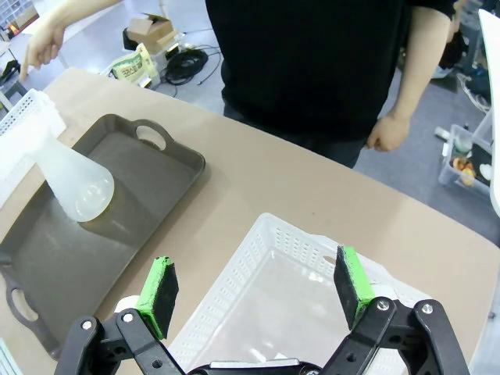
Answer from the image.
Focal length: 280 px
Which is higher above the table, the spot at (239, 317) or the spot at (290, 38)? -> the spot at (290, 38)
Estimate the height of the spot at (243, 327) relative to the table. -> 0.0 inches
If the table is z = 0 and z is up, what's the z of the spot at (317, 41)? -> 4.7 inches
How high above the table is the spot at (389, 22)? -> 6.5 inches
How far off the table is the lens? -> 14.0 inches
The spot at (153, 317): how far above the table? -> 9.9 inches
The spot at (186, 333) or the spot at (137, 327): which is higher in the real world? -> the spot at (137, 327)
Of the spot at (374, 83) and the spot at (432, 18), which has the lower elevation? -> the spot at (374, 83)
